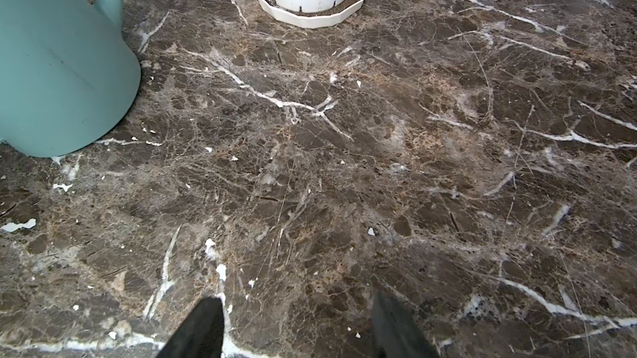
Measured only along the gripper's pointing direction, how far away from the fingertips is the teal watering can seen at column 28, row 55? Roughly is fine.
Around 17 cm
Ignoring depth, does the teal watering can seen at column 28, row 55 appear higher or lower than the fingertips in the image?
Higher
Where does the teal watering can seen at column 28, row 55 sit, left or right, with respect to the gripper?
Left
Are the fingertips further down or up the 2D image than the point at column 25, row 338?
Up
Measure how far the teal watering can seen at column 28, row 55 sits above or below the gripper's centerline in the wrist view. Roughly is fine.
Up: 4 cm
